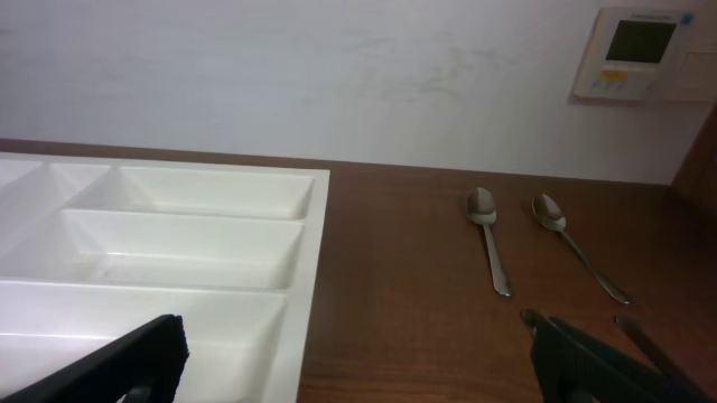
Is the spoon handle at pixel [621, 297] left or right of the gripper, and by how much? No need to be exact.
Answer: 27 centimetres right
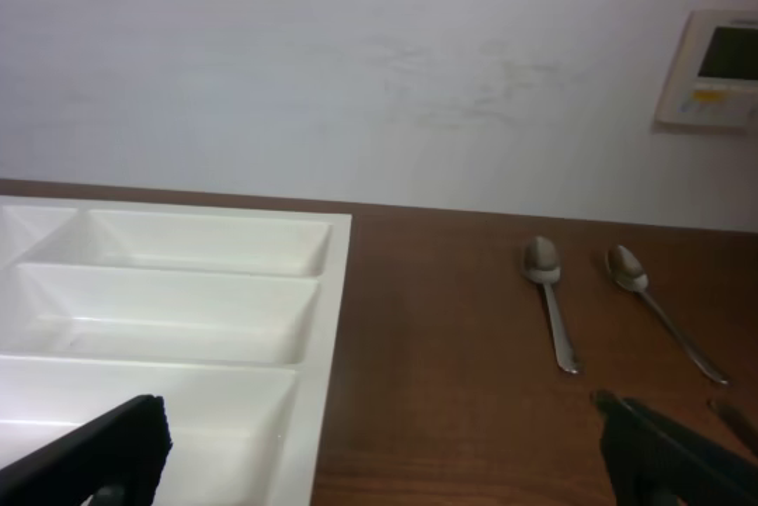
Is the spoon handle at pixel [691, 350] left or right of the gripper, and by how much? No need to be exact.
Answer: 27 centimetres right
